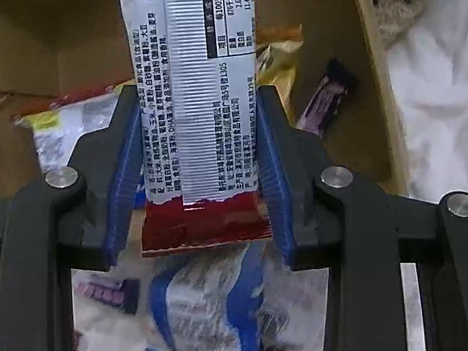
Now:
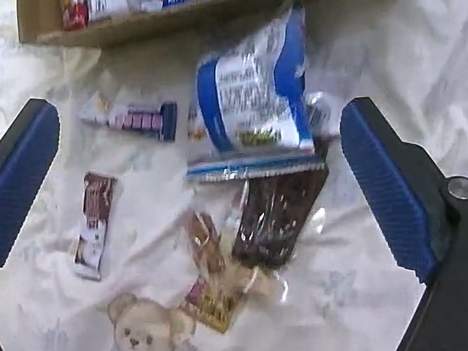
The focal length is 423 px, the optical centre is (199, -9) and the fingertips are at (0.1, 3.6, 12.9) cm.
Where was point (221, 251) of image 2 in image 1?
out of view
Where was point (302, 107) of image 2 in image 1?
[254, 328]
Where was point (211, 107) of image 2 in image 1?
[163, 320]
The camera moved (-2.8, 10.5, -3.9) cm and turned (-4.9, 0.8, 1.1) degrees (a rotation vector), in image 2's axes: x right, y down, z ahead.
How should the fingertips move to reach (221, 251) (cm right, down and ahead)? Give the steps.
Match in image 1: out of view, so can't triangulate
Depth ~ 22.9 cm
Right of the camera ~ 1.4 cm
Down from the camera ~ 16.3 cm
Offset = (right, down, depth) - fingertips = (1.4, 16.3, 22.9) - (0.1, 3.6, 12.9) = (1.3, 12.7, 10.0) cm
If I closed now, would that point be between the fingertips? no
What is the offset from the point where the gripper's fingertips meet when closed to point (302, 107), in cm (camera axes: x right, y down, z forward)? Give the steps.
Match in image 1: (254, 328)
Lens distortion: too large to triangulate
Depth ~ 22.8 cm
Right of the camera ~ 5.8 cm
Down from the camera ~ 6.5 cm
Offset = (right, down, depth) - fingertips = (5.8, 6.5, 22.8) - (0.1, 3.6, 12.9) = (5.7, 2.9, 9.9) cm
If I closed now, would that point be between the fingertips? no
